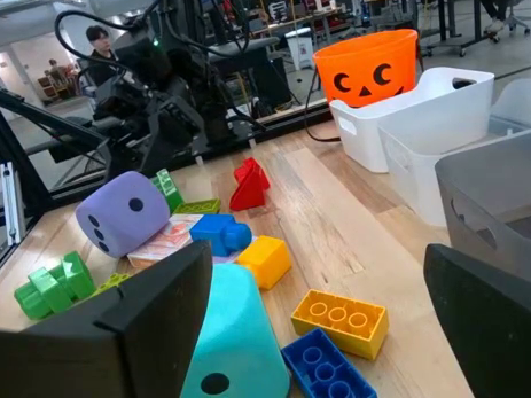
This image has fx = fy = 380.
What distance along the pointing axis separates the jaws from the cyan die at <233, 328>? 66 mm.
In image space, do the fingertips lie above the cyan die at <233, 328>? Yes.
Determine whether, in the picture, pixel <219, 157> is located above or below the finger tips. Above.
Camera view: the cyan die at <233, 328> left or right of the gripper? Left.
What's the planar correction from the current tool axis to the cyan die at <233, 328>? Left 39 mm, then down 82 mm.
